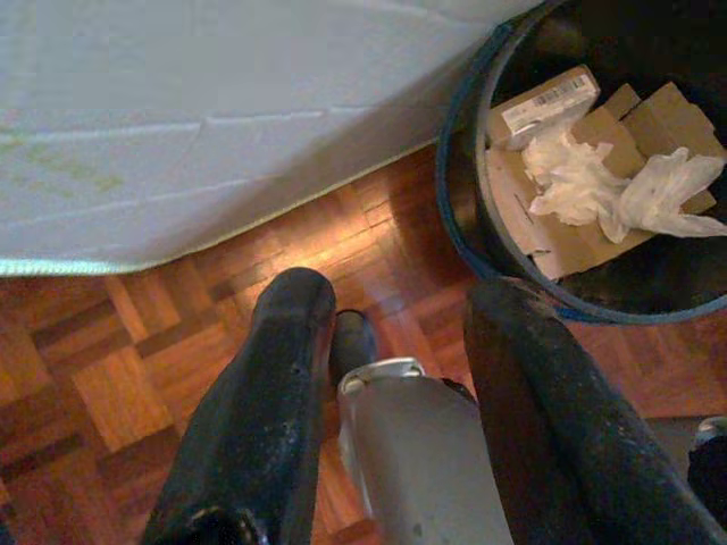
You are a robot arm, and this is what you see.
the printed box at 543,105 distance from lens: 45.2 cm
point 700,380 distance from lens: 64.7 cm
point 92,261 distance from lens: 38.0 cm
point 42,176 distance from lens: 21.2 cm
